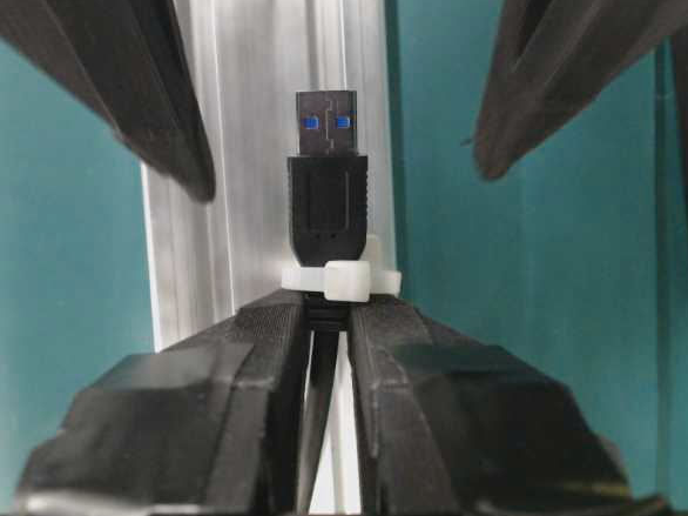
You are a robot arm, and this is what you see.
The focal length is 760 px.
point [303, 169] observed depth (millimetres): 145
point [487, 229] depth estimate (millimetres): 216
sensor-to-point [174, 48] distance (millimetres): 96
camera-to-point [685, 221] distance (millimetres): 226
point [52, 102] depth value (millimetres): 197
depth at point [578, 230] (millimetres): 220
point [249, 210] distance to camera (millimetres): 190
